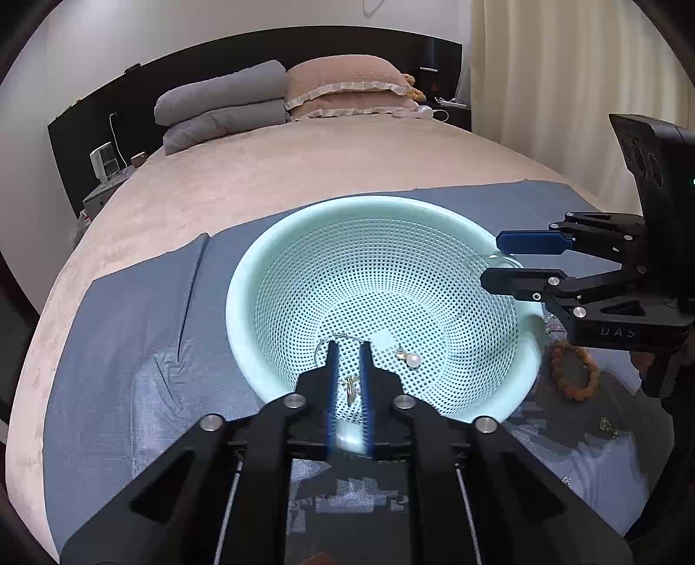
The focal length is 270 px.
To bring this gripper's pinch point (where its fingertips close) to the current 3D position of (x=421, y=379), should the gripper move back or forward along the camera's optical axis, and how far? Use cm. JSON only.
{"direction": "forward", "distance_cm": 6.1}

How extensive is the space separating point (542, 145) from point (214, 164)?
57.01 inches

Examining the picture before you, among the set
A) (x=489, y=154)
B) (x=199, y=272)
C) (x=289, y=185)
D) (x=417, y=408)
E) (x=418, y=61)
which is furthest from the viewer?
(x=418, y=61)

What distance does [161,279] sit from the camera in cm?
29.2

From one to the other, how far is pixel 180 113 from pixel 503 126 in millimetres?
1644

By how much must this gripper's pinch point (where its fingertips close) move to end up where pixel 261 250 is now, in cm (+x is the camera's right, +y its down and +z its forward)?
(-6.0, -5.8, 5.3)

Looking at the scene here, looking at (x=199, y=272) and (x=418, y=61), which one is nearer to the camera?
(x=199, y=272)

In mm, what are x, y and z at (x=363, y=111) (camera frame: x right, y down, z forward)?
(85, -830, 1104)

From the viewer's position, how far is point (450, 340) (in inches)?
8.23

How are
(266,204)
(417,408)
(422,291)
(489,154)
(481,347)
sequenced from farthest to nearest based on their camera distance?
(489,154) → (266,204) → (422,291) → (481,347) → (417,408)

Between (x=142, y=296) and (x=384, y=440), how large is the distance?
1.128ft

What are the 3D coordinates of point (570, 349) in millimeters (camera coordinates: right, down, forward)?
(229, 68, 196)

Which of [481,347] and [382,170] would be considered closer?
[481,347]

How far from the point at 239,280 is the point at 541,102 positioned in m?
1.528

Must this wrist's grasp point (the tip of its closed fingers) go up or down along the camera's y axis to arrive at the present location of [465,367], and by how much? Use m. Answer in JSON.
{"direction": "down", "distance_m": 0.029}

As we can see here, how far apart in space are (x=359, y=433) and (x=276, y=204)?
37.3cm

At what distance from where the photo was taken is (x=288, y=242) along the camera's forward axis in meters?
0.202

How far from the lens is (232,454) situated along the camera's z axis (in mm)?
62

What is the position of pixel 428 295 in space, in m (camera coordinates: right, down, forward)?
(0.076, 0.012, 0.240)

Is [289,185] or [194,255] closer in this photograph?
[194,255]

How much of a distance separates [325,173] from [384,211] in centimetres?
31.2

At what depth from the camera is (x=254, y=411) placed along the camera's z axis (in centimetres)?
17.6

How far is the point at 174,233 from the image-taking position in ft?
1.235

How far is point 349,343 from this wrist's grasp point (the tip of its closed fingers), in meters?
0.086

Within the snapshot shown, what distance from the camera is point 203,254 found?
0.320m

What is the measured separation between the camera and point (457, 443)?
64mm

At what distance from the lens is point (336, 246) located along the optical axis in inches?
9.20
